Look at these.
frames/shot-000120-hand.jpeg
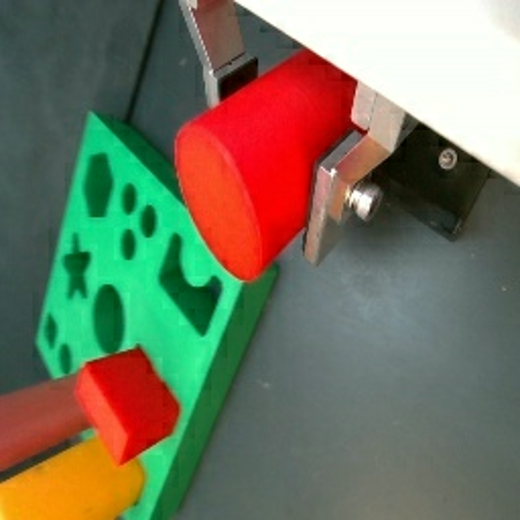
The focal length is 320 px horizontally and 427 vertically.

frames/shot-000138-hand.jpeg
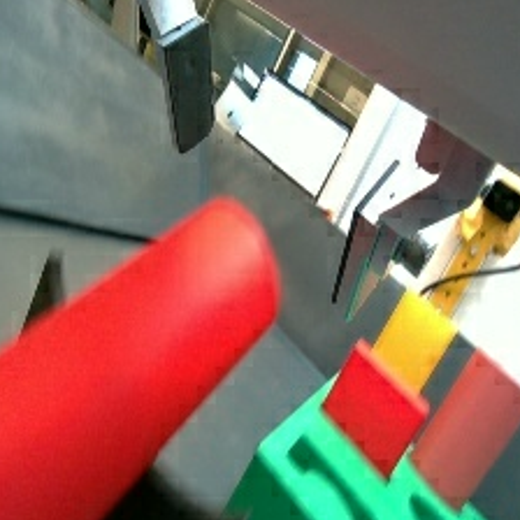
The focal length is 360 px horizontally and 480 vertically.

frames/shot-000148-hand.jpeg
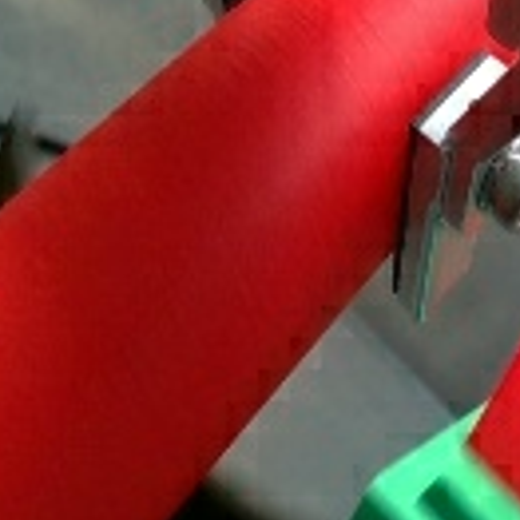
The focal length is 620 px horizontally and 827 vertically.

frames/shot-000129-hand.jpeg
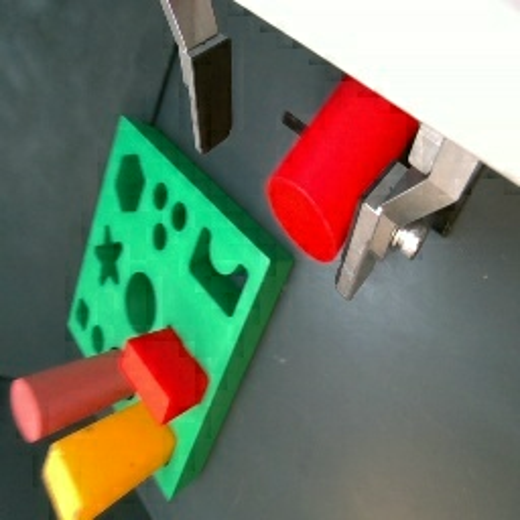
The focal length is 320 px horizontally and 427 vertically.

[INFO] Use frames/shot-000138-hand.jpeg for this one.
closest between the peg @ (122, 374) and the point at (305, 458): the peg @ (122, 374)
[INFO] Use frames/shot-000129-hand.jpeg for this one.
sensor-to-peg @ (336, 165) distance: 16 cm
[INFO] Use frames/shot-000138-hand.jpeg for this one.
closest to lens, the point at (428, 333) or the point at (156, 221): the point at (428, 333)
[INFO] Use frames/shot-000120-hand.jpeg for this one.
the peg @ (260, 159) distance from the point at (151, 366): 21 cm
